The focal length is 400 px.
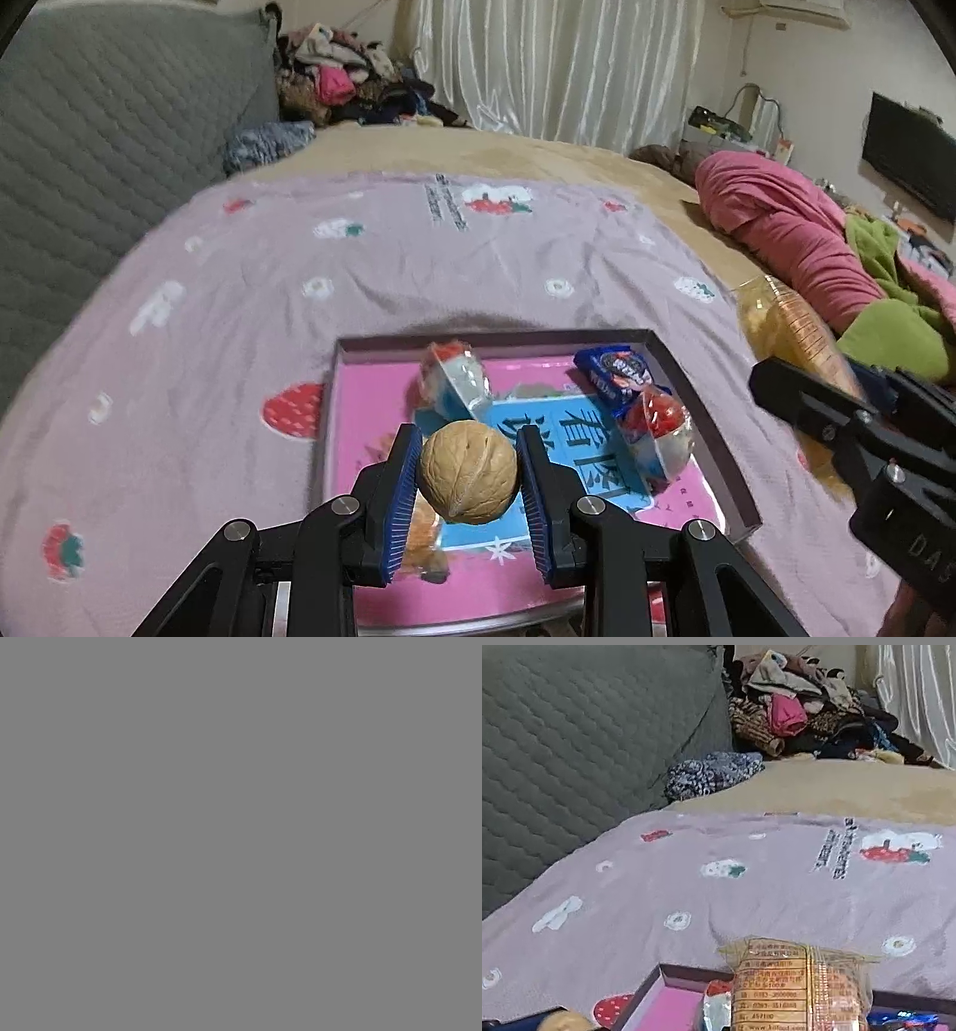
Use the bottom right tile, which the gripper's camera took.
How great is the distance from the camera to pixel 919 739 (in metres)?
2.07

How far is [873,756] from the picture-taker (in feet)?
5.51

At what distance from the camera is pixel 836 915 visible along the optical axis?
45.3cm

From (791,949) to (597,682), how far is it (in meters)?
1.11

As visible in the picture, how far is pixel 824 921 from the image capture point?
44.7cm

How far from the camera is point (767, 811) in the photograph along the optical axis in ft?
3.03

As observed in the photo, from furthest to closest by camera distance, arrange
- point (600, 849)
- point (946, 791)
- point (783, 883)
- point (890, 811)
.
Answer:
point (946, 791), point (890, 811), point (600, 849), point (783, 883)

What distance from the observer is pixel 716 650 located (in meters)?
1.66

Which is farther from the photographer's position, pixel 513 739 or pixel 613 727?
pixel 613 727

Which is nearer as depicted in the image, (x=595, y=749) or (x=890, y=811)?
(x=890, y=811)

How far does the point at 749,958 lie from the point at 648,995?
0.938 feet

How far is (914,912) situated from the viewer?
16.99 inches

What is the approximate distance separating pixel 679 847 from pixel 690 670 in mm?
995

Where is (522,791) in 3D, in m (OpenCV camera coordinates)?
(-0.438, -0.125, 0.798)

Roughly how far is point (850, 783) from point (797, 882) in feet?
2.26

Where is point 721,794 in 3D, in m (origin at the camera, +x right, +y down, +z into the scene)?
(0.006, -0.126, 1.151)

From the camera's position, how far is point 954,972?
322 millimetres

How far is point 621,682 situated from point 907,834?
0.92 metres

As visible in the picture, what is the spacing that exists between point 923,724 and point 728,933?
210.9 cm

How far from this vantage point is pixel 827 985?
10.2 centimetres

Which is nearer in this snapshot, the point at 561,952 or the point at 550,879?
the point at 561,952

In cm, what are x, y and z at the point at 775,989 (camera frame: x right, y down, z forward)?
(1.6, 4.3, 10.5)

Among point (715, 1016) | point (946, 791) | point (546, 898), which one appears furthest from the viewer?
point (946, 791)
